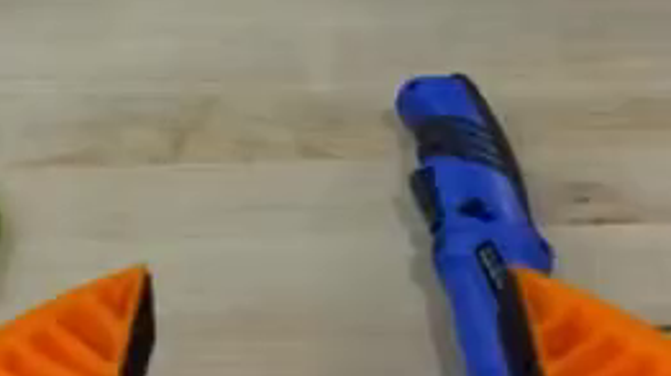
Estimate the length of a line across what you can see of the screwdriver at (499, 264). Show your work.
Physical span ≈ 5.5 cm
Edges: (438, 281), (552, 251)
Apparent span = √((552 − 438)² + (281 − 251)²) = 118 px
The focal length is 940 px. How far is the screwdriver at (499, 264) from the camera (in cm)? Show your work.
Distance = focal length × physical span ÷ apparent span = 940 × 5.5 ÷ 118 = 43.8 cm
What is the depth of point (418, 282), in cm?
46.9
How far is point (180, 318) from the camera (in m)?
0.466
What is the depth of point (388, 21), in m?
0.548
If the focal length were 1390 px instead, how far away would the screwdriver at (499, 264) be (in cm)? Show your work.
Distance = focal length × physical span ÷ apparent span = 1390 × 5.5 ÷ 118 = 64.8 cm
